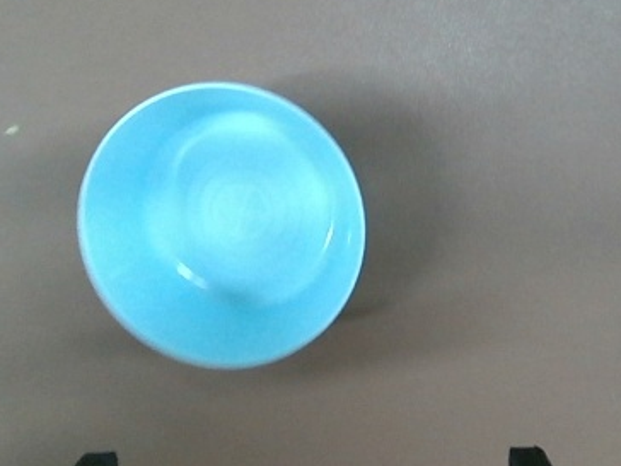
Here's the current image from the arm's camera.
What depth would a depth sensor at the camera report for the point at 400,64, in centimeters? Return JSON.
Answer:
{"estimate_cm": 29.6}
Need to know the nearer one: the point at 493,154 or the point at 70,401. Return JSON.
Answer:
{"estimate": "point at 493,154"}
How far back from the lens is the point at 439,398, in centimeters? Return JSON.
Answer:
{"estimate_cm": 32.8}
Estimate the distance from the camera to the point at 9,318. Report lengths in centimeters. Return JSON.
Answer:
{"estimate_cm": 34.3}
